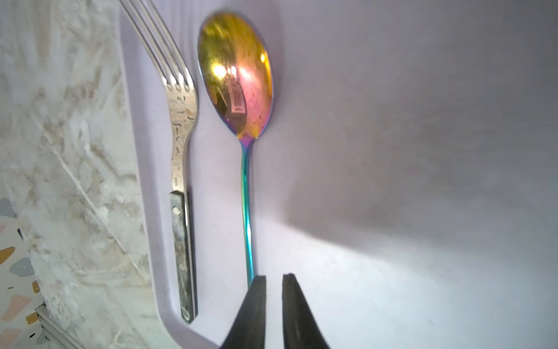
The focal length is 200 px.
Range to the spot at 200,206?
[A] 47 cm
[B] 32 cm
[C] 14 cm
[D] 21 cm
C
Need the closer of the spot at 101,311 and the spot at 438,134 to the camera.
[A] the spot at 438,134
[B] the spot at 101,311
A
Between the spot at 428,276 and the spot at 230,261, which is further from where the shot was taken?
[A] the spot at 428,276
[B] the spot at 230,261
B
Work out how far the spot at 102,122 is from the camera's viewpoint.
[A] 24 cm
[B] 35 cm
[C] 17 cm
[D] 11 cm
C
